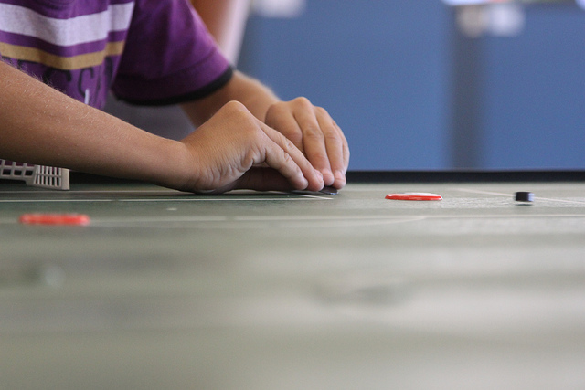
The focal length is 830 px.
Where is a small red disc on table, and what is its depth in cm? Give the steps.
Location: (54, 219)
Edge pixels: (18, 218), (89, 219)
Span in the image = √((89 − 18)² + (219 − 218)²) = 71 px
Actual span ≈ 5.0 cm
Depth = focal length × actual span ÷ span in the image = 830 × 5.0 ÷ 71 = 58.5 cm
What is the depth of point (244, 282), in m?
0.48
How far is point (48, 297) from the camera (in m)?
0.47
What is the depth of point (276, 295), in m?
0.47
